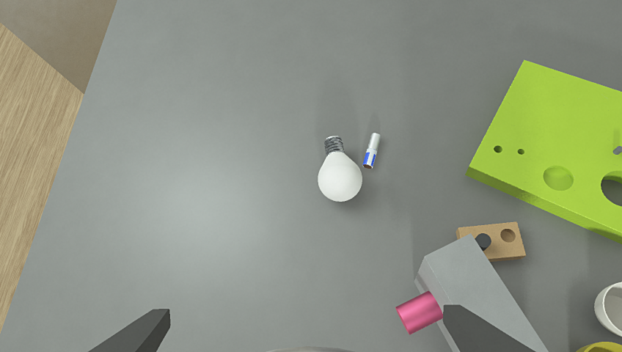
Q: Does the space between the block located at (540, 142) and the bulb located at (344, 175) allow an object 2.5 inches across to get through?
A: Yes.
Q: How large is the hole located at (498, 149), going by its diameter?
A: About 0.4 inches.
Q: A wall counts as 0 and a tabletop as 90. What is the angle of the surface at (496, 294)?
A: About 90°.
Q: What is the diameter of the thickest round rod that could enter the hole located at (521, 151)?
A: About 0.3 inches.
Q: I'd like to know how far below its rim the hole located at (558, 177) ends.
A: About 0.3 inches.
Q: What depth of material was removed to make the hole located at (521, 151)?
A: About 0.4 inches.
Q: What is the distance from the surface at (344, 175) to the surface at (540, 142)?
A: About 10.0 inches.
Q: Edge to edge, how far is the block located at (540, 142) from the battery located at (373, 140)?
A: About 4.7 inches.
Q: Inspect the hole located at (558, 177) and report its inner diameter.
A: About 1.3 inches.
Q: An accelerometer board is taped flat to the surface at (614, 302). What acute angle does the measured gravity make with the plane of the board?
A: About 90°.
